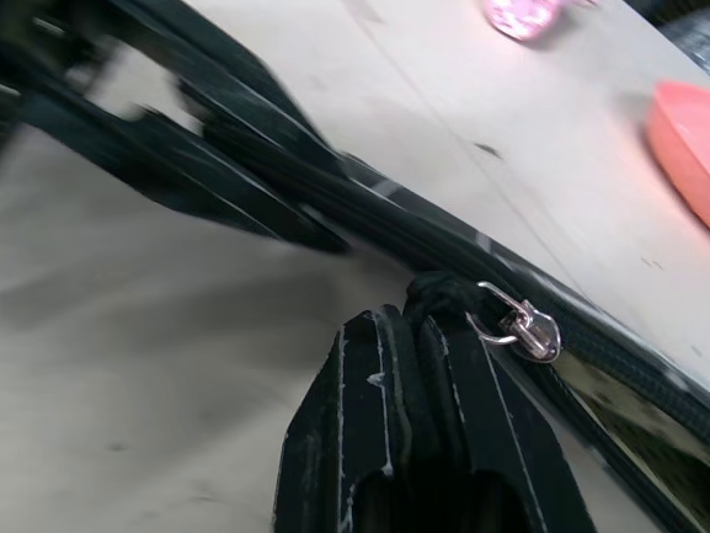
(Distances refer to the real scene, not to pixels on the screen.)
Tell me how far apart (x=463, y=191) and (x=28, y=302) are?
7.55 inches

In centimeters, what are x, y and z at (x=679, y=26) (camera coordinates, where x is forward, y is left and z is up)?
(79.9, -54.0, 39.9)

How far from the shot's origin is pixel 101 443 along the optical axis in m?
0.126

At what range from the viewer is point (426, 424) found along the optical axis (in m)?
0.063

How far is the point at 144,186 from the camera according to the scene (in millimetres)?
102

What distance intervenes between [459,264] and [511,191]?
0.178m

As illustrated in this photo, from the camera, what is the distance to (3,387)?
0.126m

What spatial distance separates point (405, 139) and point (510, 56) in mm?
171

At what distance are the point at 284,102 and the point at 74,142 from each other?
4.5cm

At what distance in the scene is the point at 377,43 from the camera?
29.8 centimetres

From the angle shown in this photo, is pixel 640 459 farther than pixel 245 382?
No

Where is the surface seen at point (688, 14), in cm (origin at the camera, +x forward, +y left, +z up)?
(80.4, -55.7, 42.2)

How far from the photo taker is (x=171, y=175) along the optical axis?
0.100m

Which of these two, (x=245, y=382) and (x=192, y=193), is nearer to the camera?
(x=192, y=193)

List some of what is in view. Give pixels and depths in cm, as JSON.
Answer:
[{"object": "small silver zipper slider", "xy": [522, 330], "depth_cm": 9.6}]

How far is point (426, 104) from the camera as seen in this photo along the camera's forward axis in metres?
0.279

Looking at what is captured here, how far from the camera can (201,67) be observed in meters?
0.104

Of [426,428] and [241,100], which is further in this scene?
[241,100]
